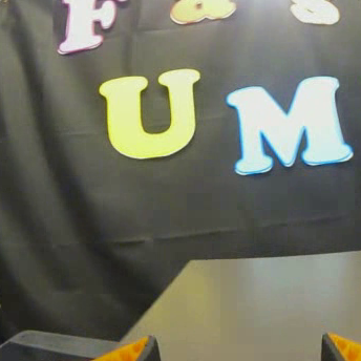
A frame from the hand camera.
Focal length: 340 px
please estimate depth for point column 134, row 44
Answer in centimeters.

Looks like 110.2 centimeters.

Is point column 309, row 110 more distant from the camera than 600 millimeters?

yes

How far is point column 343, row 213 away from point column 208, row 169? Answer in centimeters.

Around 42.8 centimeters, point to point.

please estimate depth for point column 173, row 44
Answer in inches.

The depth is 42.8 inches.

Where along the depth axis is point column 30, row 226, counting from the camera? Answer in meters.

Point column 30, row 226 sits about 1.009 meters away.

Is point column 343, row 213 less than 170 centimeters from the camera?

yes

